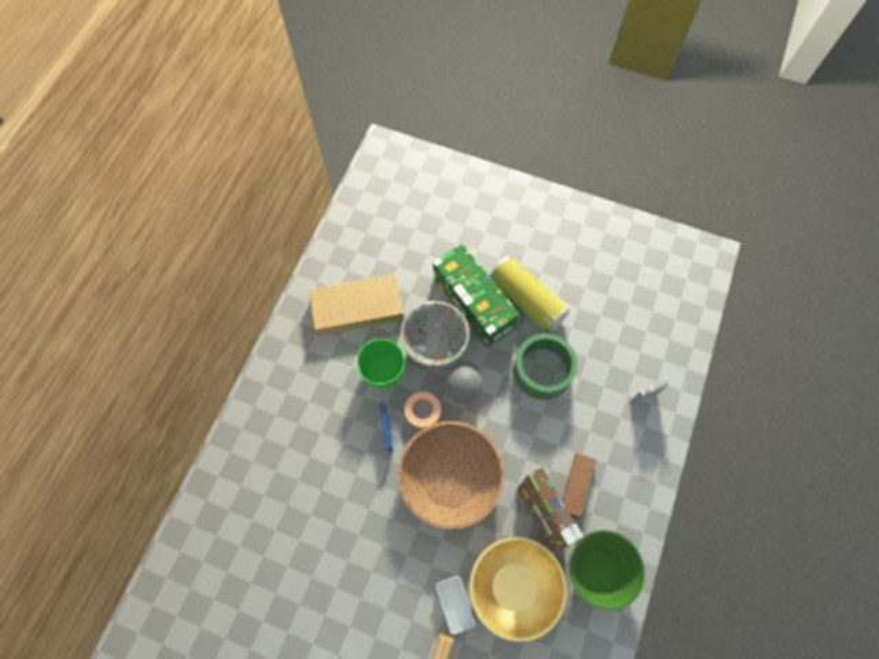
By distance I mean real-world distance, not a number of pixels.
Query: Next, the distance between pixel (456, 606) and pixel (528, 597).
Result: 100 mm
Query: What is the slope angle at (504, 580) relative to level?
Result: 0 degrees
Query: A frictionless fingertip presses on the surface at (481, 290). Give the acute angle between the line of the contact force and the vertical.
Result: 0 degrees
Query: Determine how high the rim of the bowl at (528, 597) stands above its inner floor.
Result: 41 mm
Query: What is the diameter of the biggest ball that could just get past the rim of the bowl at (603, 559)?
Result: 95 mm
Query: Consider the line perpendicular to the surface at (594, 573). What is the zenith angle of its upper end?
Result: 0 degrees
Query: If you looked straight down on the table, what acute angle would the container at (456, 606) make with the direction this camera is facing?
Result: 18 degrees
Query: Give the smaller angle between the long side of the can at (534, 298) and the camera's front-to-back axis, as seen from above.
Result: 44 degrees
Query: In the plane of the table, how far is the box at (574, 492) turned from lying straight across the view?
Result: 70 degrees
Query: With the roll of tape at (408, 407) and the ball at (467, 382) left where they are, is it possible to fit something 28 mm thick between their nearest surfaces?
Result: no
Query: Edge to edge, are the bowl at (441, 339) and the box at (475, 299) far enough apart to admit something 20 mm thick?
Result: no
